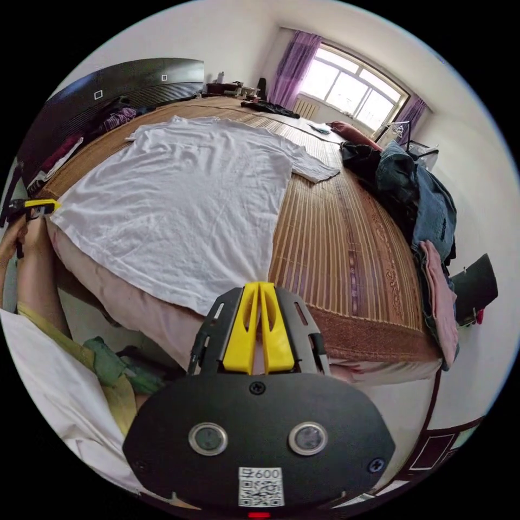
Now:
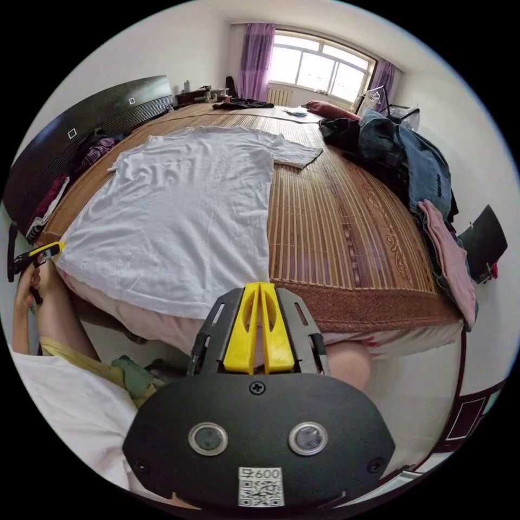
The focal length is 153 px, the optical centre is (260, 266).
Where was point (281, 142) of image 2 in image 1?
[301, 153]
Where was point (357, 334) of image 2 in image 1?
[346, 361]
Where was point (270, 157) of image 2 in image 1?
[289, 165]
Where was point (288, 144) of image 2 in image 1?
[308, 157]
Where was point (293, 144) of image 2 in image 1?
[313, 159]
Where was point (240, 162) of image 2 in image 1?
[259, 163]
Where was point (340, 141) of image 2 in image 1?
[358, 167]
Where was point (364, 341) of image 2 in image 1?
[350, 367]
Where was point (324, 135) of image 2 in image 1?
[344, 158]
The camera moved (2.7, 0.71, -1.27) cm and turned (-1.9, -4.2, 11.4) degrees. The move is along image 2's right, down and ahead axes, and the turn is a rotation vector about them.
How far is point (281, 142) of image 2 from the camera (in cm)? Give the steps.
In image 1: (301, 153)
Lens distortion: too large to triangulate
Depth ≈ 53.0 cm
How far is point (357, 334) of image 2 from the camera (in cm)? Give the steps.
In image 1: (346, 361)
Lens distortion: too large to triangulate
Depth ≈ 21.6 cm
